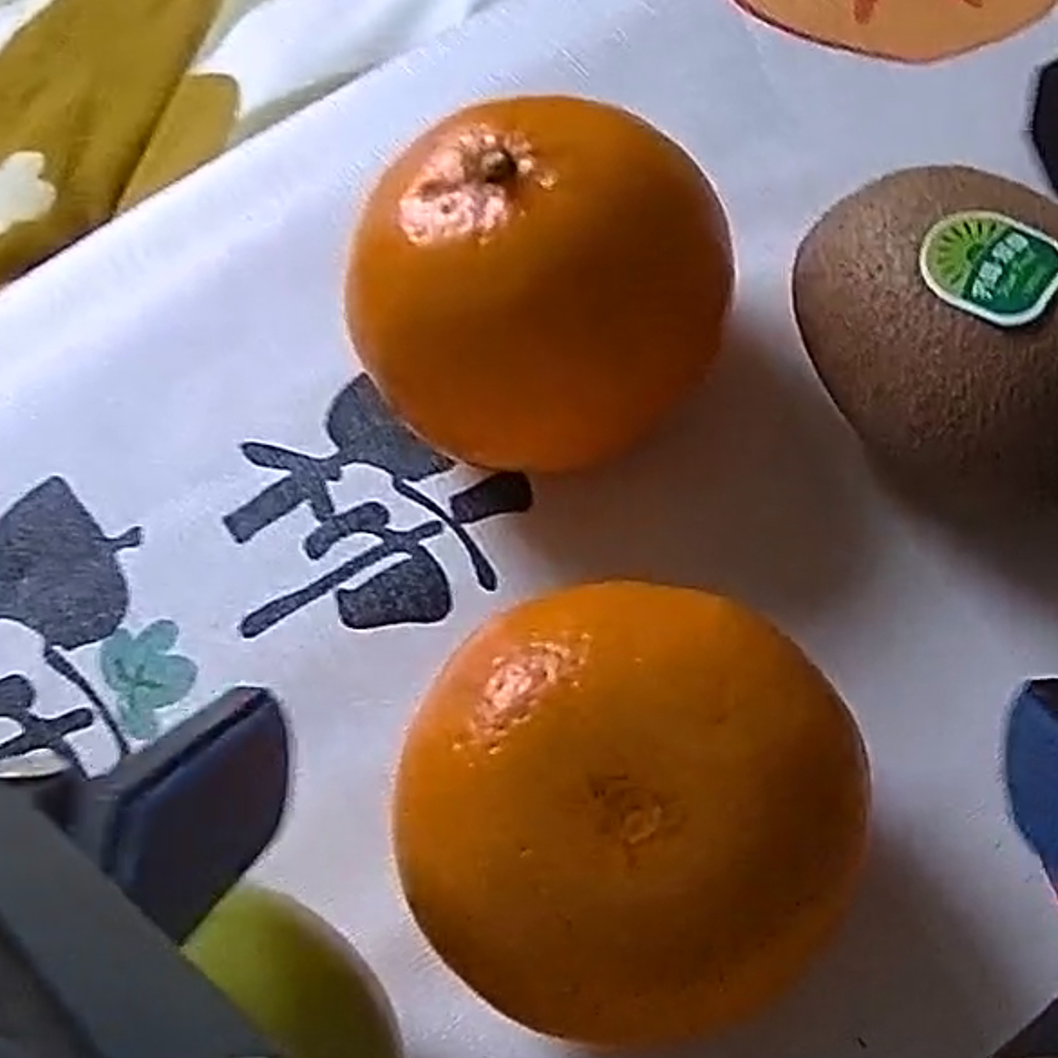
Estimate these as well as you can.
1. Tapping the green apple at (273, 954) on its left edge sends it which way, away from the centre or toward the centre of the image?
toward the centre
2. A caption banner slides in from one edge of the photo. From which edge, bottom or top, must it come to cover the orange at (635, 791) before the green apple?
top
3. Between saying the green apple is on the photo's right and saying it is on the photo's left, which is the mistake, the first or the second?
the first
